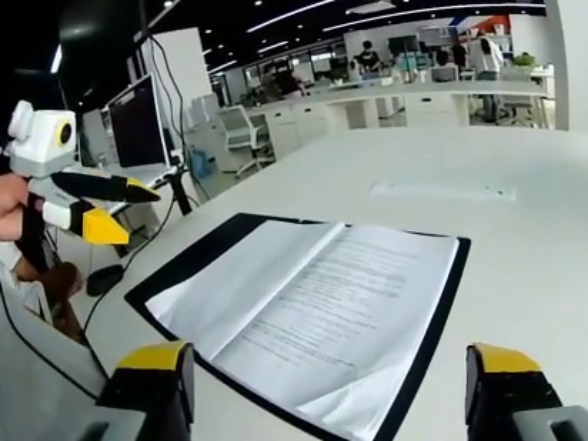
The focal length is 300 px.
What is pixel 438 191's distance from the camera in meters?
0.529

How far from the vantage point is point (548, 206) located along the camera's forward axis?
1.231ft

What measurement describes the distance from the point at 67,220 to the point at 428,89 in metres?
2.718

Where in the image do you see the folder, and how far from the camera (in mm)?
(311,300), 340 mm

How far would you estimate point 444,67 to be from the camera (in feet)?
11.026

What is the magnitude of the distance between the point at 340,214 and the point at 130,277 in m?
0.433

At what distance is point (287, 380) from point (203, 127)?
13.442 feet

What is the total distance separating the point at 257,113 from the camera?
3342 millimetres

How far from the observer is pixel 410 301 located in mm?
300

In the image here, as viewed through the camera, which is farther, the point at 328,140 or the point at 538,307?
the point at 328,140

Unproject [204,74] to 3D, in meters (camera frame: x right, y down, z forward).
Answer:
(-1.540, -2.413, 4.476)

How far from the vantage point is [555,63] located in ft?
5.423

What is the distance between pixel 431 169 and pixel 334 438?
1.975 ft

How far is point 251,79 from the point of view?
17.874ft

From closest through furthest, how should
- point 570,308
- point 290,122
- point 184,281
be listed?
point 570,308 → point 184,281 → point 290,122

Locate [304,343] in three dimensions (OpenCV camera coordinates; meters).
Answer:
(0.009, 0.123, 0.285)

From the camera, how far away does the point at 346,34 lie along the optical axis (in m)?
5.207

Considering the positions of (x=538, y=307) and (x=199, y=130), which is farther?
(x=199, y=130)
